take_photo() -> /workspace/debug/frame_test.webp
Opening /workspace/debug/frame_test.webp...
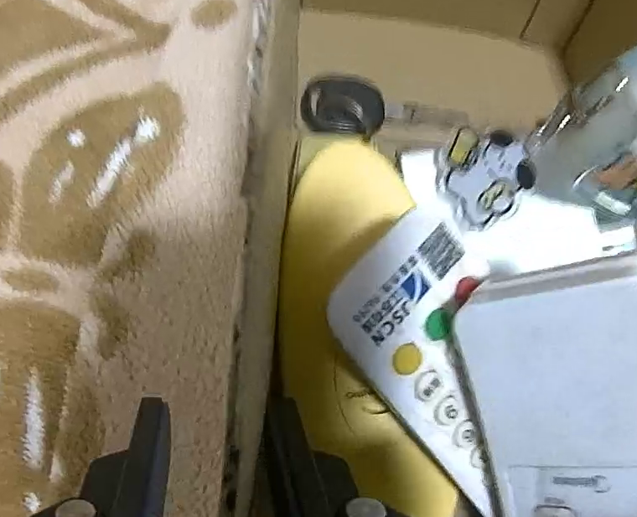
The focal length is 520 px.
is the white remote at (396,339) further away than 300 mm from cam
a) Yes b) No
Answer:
b
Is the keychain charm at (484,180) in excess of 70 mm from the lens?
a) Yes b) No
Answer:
a
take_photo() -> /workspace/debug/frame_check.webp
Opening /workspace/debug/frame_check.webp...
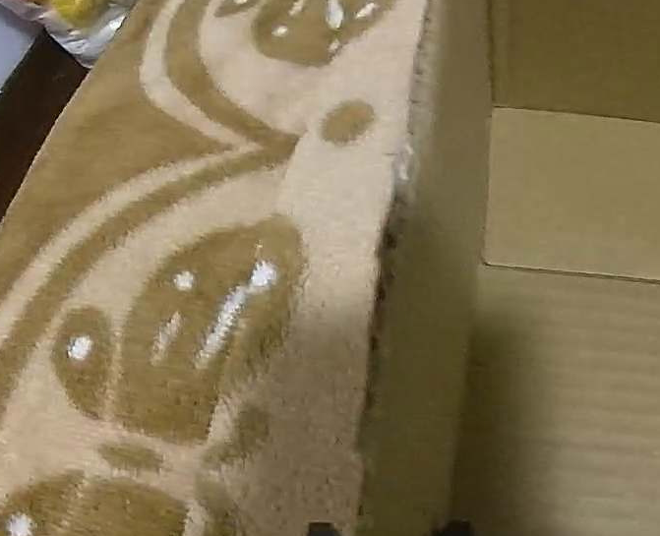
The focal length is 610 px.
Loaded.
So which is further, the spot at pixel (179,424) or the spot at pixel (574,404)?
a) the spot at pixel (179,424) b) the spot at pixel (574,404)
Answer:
a
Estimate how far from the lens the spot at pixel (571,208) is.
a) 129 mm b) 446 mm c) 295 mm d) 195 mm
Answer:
d
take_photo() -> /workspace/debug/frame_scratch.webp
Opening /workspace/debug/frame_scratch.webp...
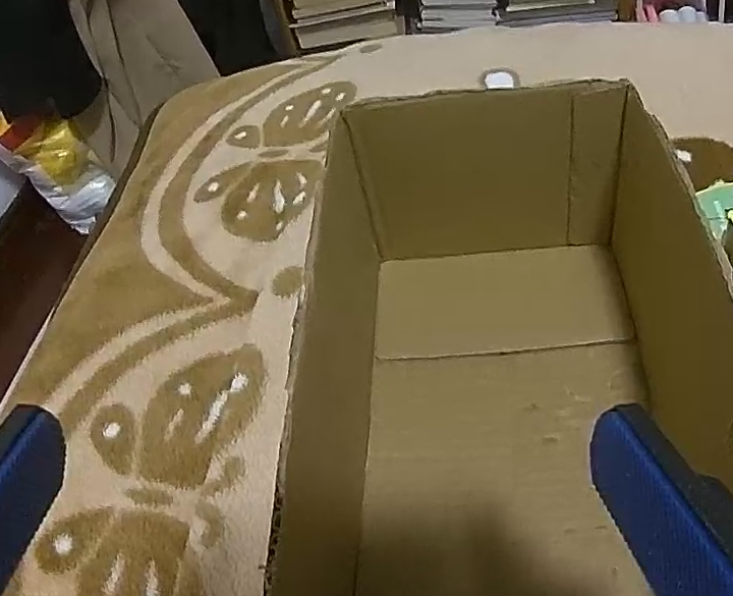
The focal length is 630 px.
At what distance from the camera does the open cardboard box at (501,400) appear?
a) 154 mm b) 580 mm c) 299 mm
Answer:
c
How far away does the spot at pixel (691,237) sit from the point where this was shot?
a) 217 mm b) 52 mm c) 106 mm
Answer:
a
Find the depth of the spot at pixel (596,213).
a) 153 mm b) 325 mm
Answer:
b
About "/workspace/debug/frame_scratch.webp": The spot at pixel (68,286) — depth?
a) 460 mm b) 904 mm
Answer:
a
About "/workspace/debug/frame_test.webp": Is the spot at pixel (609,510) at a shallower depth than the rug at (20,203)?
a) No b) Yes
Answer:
b
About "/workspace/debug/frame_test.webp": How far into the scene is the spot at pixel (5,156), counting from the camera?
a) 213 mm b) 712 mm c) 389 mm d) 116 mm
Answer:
a
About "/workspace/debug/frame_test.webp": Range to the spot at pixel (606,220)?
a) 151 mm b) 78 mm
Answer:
a
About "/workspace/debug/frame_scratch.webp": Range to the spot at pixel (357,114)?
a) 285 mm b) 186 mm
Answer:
a
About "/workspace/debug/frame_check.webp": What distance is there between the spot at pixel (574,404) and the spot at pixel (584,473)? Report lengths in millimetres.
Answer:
21 mm
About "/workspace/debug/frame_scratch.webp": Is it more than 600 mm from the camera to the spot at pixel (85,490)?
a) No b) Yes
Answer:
a
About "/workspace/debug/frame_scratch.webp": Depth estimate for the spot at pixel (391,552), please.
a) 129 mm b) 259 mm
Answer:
b
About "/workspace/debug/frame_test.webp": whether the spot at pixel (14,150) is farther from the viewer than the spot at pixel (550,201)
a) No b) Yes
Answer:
b
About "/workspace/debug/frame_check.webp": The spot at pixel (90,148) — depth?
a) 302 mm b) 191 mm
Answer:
a
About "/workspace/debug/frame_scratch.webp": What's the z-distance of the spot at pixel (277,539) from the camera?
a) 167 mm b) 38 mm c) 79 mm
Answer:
a
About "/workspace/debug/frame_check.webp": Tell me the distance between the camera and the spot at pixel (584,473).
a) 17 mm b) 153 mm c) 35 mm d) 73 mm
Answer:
b
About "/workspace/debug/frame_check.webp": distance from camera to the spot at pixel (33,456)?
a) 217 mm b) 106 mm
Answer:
a
